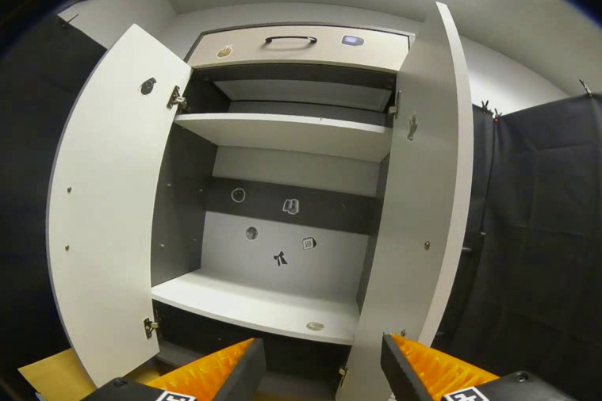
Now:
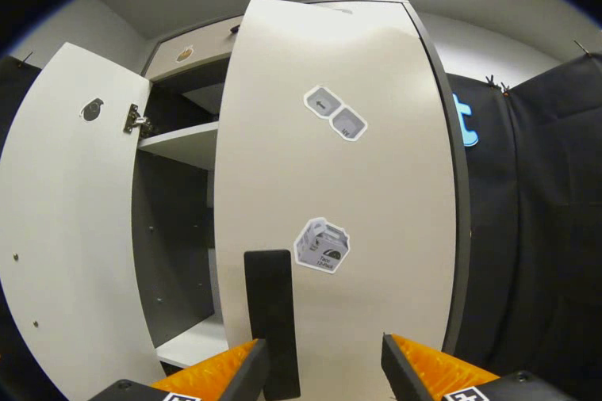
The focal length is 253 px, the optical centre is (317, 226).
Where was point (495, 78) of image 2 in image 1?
[489, 103]
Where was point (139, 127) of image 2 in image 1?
[177, 104]
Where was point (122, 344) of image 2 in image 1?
[127, 281]
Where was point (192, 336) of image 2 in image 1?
[183, 283]
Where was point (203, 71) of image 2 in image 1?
[237, 68]
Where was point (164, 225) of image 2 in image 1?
[179, 186]
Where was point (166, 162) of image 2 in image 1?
[190, 134]
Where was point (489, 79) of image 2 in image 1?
[484, 104]
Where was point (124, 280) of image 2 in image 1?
[143, 224]
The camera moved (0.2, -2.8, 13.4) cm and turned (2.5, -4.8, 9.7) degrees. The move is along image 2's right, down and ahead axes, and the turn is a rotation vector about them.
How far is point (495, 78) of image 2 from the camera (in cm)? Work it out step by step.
Same point in image 1: (489, 103)
Lens distortion: too large to triangulate
Depth by eye ≈ 86.2 cm
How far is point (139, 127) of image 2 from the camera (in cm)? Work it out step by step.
Same point in image 1: (177, 104)
Lens distortion: too large to triangulate
Depth by eye ≈ 31.9 cm
